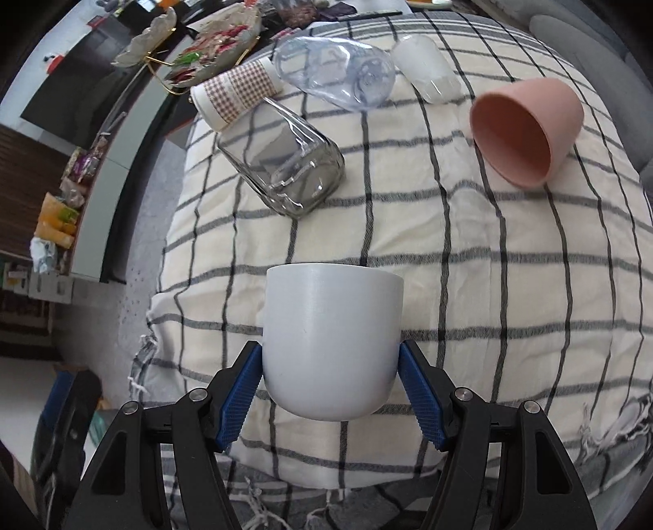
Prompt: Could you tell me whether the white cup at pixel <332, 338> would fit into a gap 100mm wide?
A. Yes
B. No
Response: A

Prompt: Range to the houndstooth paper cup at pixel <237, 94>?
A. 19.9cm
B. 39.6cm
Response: A

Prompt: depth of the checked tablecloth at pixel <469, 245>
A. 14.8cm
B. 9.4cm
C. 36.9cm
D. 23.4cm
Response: A

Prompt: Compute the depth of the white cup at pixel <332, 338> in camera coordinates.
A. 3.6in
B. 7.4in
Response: A

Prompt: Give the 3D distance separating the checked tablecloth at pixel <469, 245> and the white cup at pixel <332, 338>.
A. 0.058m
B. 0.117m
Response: B

